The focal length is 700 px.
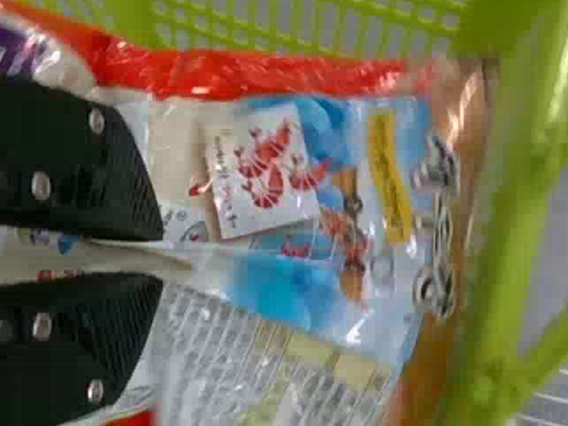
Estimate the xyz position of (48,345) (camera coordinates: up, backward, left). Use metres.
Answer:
(-0.027, -0.146, 0.046)

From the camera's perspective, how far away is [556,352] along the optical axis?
16.5 centimetres

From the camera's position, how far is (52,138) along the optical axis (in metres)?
0.149

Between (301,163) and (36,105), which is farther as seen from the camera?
(301,163)

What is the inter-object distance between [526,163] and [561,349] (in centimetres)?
9.4

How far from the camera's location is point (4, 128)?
13.9 centimetres

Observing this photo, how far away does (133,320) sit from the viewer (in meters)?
0.170

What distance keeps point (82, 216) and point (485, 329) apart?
13.2cm

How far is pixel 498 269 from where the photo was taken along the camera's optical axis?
231mm

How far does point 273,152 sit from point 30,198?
8.3cm

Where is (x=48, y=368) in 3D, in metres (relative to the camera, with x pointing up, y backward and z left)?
(-0.031, -0.146, 0.046)

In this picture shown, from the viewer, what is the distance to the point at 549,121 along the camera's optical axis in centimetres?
23.4

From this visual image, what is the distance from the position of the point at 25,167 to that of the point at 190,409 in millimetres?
90

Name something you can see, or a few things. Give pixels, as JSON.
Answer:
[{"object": "snack bag", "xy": [292, 347]}, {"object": "green basket", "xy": [515, 308]}]

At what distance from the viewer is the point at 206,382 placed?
201 mm

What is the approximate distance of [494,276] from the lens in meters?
0.232
